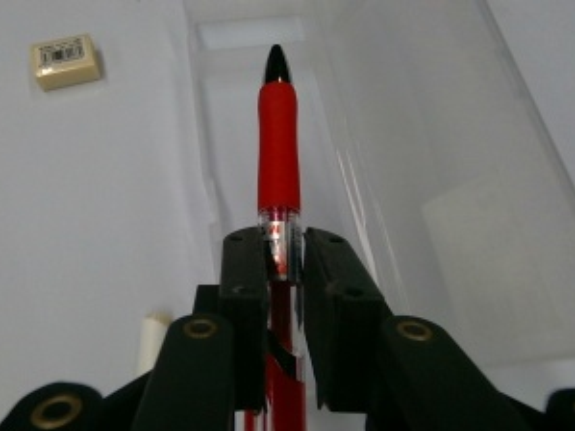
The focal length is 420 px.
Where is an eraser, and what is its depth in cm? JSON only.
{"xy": [62, 56], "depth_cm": 22.1}
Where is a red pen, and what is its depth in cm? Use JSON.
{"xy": [277, 168], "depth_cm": 9.9}
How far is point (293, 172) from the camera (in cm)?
10.1
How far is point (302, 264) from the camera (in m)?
0.097
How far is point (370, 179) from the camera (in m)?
0.210
